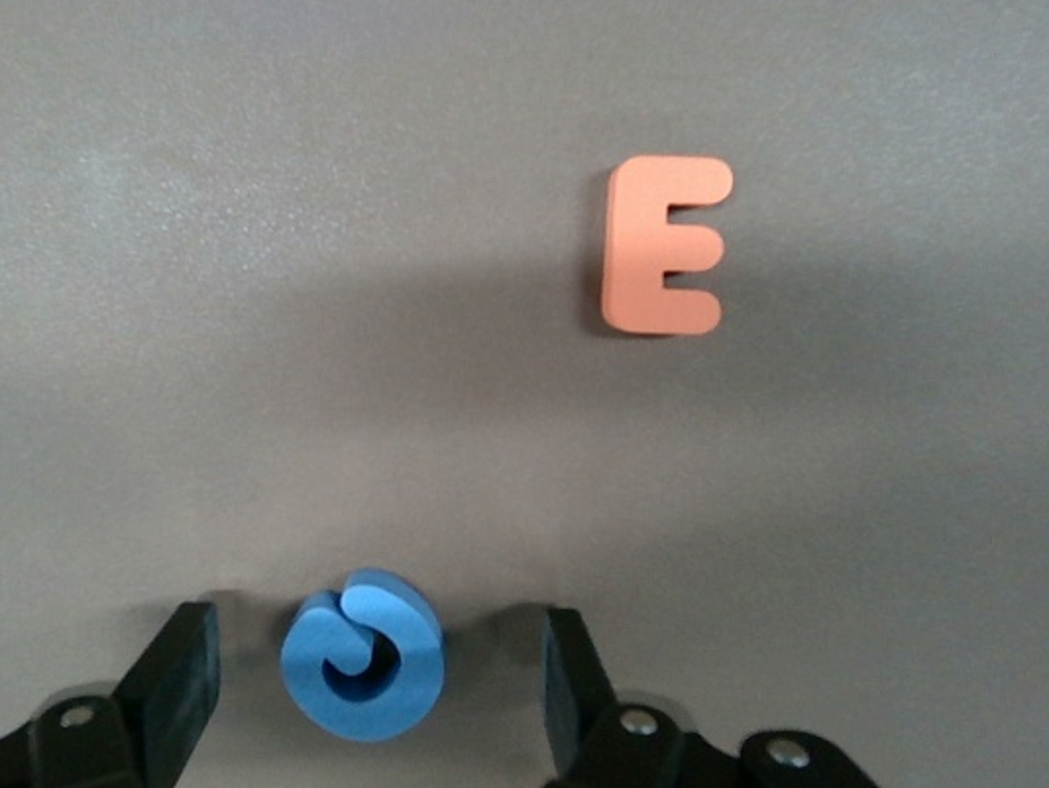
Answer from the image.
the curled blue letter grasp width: 33 mm
